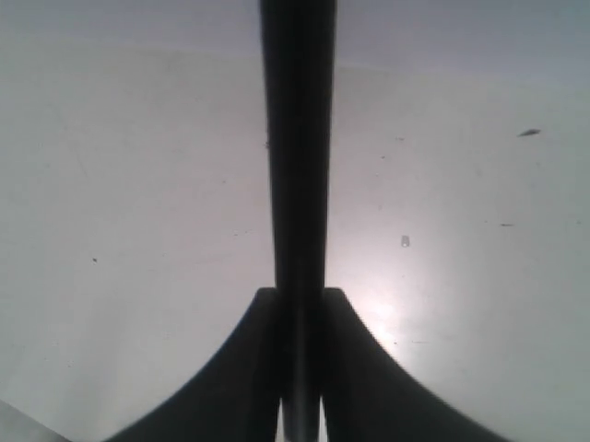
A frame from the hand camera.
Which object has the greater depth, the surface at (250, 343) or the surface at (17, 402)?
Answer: the surface at (17, 402)
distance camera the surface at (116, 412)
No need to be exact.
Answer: ~509 mm
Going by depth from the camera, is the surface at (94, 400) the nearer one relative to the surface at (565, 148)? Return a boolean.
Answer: false
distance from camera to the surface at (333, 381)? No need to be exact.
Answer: ~88 mm
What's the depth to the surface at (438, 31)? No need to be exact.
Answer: ~115 mm
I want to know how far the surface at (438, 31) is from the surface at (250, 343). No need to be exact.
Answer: ~88 mm
